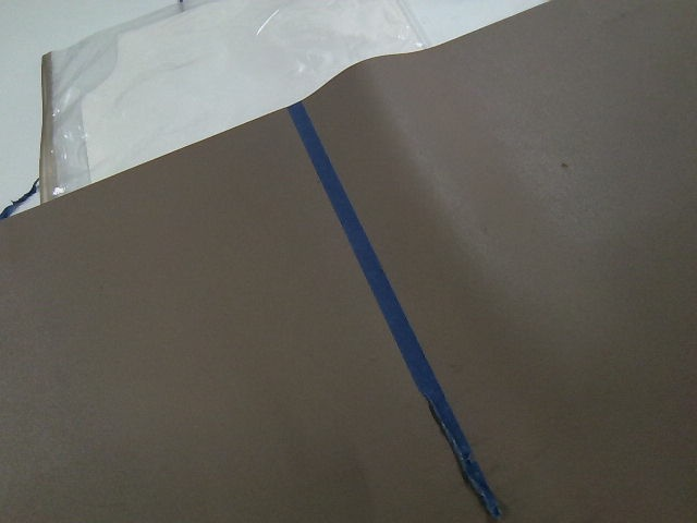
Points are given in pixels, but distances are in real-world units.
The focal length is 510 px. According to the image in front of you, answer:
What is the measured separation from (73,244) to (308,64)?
0.924ft

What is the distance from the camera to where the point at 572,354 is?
0.24m

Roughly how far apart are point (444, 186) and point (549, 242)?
0.209ft

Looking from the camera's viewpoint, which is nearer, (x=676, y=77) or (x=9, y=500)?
(x=9, y=500)

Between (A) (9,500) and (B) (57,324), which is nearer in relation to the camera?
(A) (9,500)

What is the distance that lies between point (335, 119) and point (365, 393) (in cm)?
17.1

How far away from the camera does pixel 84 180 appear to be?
0.46m

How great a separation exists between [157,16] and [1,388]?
429 mm

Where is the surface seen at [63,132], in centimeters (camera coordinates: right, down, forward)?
(-27.5, -12.8, 48.8)

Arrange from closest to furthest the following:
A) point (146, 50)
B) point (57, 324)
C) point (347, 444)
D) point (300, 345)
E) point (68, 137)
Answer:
point (347, 444) → point (300, 345) → point (57, 324) → point (68, 137) → point (146, 50)

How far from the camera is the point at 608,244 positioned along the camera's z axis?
258mm

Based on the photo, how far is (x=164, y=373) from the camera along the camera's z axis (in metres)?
0.27

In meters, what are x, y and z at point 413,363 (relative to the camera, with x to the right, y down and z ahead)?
(0.031, 0.048, 0.247)

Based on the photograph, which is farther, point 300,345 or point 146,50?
point 146,50

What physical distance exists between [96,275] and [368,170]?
171mm

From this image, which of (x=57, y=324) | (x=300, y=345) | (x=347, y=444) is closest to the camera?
(x=347, y=444)

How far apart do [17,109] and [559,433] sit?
0.57m

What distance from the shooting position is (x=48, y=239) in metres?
0.31

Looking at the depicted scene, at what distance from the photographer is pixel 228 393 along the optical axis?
0.836 ft

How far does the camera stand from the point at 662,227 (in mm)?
258

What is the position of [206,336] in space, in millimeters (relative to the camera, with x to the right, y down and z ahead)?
(-76, 38, 270)

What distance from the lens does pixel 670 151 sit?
27.6 cm

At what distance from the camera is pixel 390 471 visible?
0.23 m
